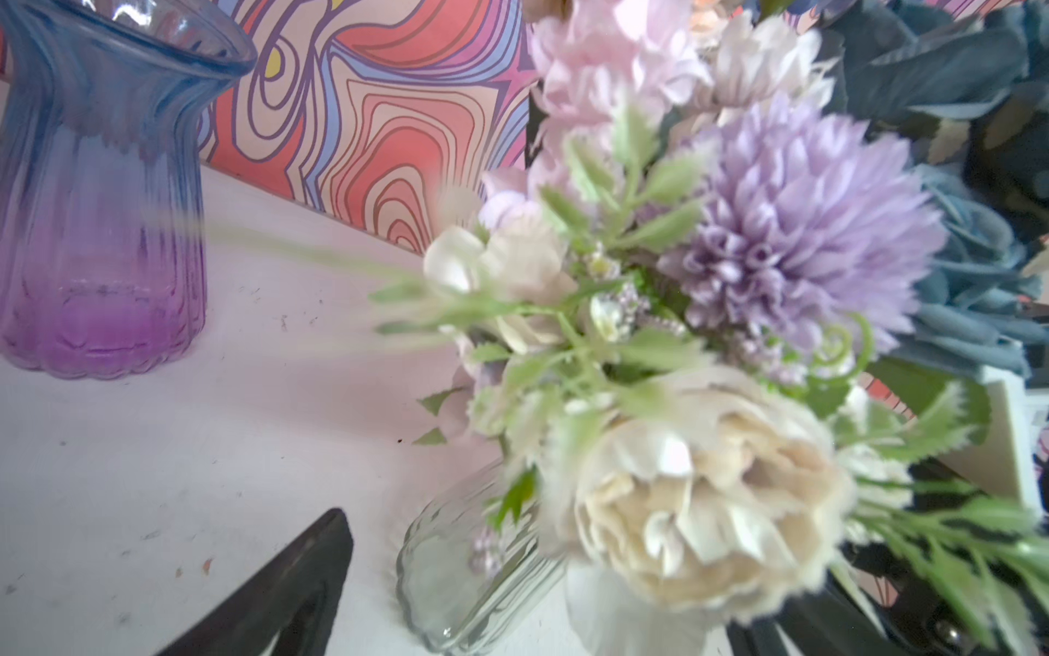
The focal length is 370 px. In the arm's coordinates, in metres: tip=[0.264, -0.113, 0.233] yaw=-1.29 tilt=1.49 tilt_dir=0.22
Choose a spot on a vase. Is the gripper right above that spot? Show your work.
Vase: pixel (122, 66)
Where the gripper would land: below the image
Error right in the image ≈ -0.191 m
Error up in the image ≈ 0.130 m
Image right, in the arm's axes = (cos(yaw), sin(yaw)) = (cos(-1.29), sin(-1.29)) = (0.277, -0.961)
Image up, in the arm's axes = (-sin(yaw), cos(yaw)) = (0.961, 0.277)
Move = error right × image right + error up × image up = -0.191 × (0.277, -0.961) + 0.130 × (0.961, 0.277) = (0.072, 0.220) m
Goal = tip + move = (0.264, -0.113) + (0.072, 0.220) = (0.336, 0.107) m
Distance to move = √(0.072² + 0.220²) = 0.231 m
Lined up (within 0.02 m)? 0.231 ≥ 0.02, so no
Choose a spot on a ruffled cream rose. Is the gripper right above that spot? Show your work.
Ruffled cream rose: pixel (705, 502)
Where the gripper would land: below the image
Error right in the image ≈ -0.001 m
Error up in the image ≈ -0.019 m (as if seen from straight overhead; perspective puts the point's pixel above the landing spot)
Image right, in the arm's axes = (cos(yaw), sin(yaw)) = (cos(-1.29), sin(-1.29)) = (0.277, -0.961)
Image up, in the arm's axes = (-sin(yaw), cos(yaw)) = (0.961, 0.277)
Move = error right × image right + error up × image up = -0.001 × (0.277, -0.961) + (-0.019) × (0.961, 0.277) = (-0.019, -0.004) m
Goal = tip + move = (0.264, -0.113) + (-0.019, -0.004) = (0.245, -0.117) m
Distance to move = √((-0.019)² + (-0.004)²) = 0.019 m
Lined up (within 0.02 m)? 0.019 < 0.02, so yes
